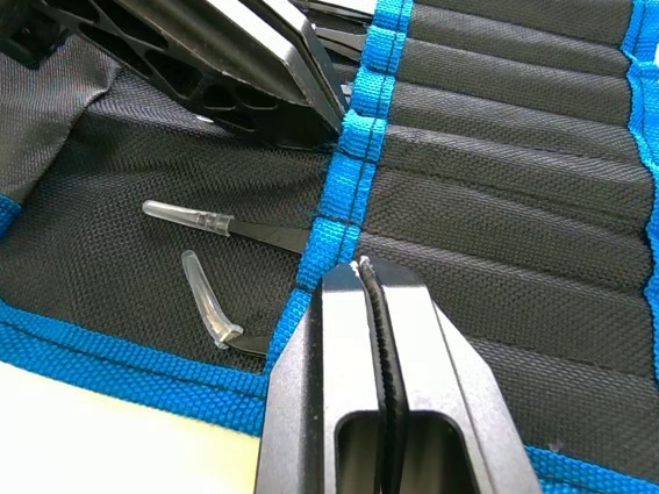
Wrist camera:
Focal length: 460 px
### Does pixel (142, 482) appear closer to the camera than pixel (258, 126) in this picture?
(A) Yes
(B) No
A

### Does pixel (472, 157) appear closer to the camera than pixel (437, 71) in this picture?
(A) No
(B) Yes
B

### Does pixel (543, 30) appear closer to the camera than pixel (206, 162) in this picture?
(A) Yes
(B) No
B

